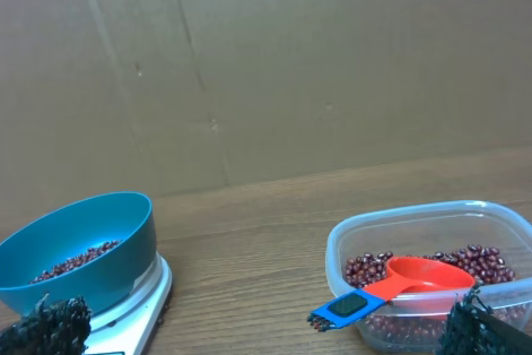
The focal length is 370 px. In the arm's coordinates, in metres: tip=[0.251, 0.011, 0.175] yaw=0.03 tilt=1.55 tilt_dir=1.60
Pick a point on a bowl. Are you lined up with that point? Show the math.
Bowl: at (110, 216)
Going straight down, the gripper lands: below the image
Offset right in the image ≈ -0.221 m
Offset up in the image ≈ 0.314 m
Image right, in the arm's axes = (cos(yaw), sin(yaw)) = (cos(0.03), sin(0.03)) = (1.000, 0.030)
Image up, in the arm's axes = (-sin(yaw), cos(yaw)) = (-0.030, 1.000)
Move = offset right · image right + offset up · image up = -0.221 · (1.000, 0.030) + 0.314 · (-0.030, 1.000) = (-0.230, 0.307) m
Goal = tip + move = (0.251, 0.011) + (-0.230, 0.307) = (0.021, 0.318) m
Distance to move = √((-0.230)² + 0.307²) = 0.384 m
Lined up (within 0.02 m)? 0.384 ≥ 0.02, so no
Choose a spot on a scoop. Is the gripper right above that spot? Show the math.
Scoop: at (419, 275)
Going straight down, the gripper lands: below the image
Offset right in the image ≈ 0.092 m
Offset up in the image ≈ 0.154 m
Image right, in the arm's axes = (cos(yaw), sin(yaw)) = (cos(0.03), sin(0.03)) = (1.000, 0.030)
Image up, in the arm's axes = (-sin(yaw), cos(yaw)) = (-0.030, 1.000)
Move = offset right · image right + offset up · image up = 0.092 · (1.000, 0.030) + 0.154 · (-0.030, 1.000) = (0.087, 0.157) m
Goal = tip + move = (0.251, 0.011) + (0.087, 0.157) = (0.338, 0.168) m
Distance to move = √(0.087² + 0.157²) = 0.179 m
Lined up (within 0.02 m)? 0.179 ≥ 0.02, so no
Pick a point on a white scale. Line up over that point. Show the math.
White scale: at (122, 327)
Going straight down, the gripper lands: below the image
Offset right in the image ≈ -0.177 m
Offset up in the image ≈ 0.184 m
Image right, in the arm's axes = (cos(yaw), sin(yaw)) = (cos(0.03), sin(0.03)) = (1.000, 0.030)
Image up, in the arm's axes = (-sin(yaw), cos(yaw)) = (-0.030, 1.000)
Move = offset right · image right + offset up · image up = -0.177 · (1.000, 0.030) + 0.184 · (-0.030, 1.000) = (-0.183, 0.179) m
Goal = tip + move = (0.251, 0.011) + (-0.183, 0.179) = (0.068, 0.190) m
Distance to move = √((-0.183)² + 0.179²) = 0.256 m
Lined up already (within 0.02 m)? 0.256 ≥ 0.02, so no
